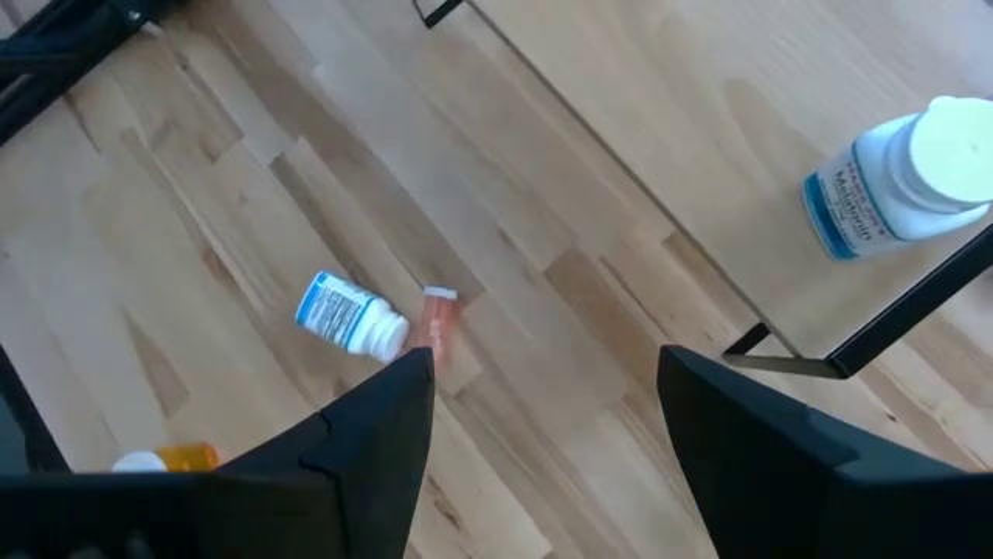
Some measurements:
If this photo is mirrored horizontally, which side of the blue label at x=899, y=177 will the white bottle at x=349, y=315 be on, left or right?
right

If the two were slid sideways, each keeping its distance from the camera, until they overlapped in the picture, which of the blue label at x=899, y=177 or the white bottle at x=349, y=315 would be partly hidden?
the white bottle

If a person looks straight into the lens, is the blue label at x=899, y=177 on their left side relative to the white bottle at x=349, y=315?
yes

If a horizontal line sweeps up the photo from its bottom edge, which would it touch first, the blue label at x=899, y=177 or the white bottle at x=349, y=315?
the white bottle

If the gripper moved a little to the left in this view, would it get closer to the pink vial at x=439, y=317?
yes

